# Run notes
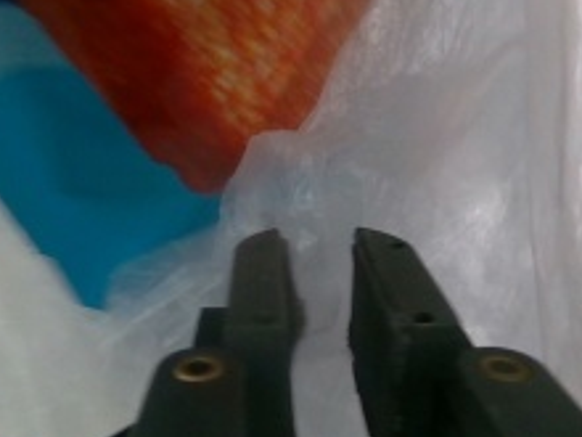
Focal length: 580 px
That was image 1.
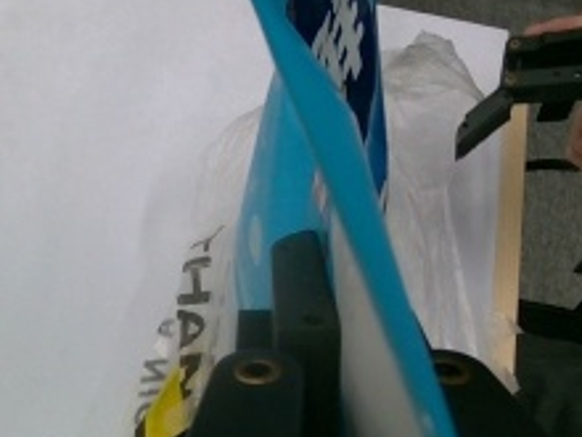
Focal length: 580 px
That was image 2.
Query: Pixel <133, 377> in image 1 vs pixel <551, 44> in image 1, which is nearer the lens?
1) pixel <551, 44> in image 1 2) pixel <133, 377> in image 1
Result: 2
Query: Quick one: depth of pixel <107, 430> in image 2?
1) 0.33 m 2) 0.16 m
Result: 1
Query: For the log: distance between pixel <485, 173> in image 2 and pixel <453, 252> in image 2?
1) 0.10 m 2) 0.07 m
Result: 2
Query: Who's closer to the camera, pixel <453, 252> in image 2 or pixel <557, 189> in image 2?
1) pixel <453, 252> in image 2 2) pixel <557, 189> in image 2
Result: 1
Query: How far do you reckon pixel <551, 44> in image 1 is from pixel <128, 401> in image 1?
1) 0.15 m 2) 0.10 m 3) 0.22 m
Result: 1
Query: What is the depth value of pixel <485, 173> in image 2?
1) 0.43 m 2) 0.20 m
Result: 1
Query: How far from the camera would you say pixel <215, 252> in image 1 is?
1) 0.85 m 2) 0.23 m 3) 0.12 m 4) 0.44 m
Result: 3
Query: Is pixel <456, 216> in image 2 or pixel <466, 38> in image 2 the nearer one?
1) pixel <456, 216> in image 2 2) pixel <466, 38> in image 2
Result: 1
